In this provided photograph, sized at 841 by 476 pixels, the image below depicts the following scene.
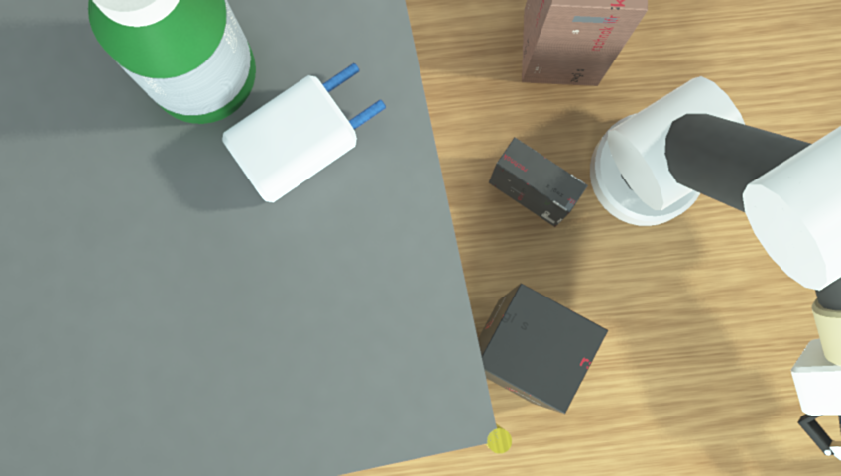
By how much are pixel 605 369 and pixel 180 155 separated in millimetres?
581

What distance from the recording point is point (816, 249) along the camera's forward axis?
58.0 cm

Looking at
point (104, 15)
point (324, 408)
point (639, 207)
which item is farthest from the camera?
point (639, 207)

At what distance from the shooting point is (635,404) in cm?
90.2

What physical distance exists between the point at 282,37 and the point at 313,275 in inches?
4.08

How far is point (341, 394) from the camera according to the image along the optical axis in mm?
404

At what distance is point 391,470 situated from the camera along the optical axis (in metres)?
0.893

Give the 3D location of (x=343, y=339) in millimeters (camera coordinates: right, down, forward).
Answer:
(-32, 42, 407)

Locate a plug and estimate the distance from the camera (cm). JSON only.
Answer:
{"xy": [295, 135], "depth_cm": 39.4}

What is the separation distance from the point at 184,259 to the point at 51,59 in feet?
0.342

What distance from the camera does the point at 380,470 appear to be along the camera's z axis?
0.893 meters

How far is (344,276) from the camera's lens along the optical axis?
1.347 ft

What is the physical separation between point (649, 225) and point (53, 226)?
2.051ft

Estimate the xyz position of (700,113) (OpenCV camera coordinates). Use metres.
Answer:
(0.219, -0.097, 0.773)

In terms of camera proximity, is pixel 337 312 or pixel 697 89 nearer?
pixel 337 312

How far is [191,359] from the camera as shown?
15.97 inches

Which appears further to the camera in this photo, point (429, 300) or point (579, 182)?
point (579, 182)

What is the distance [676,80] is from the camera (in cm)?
94.2
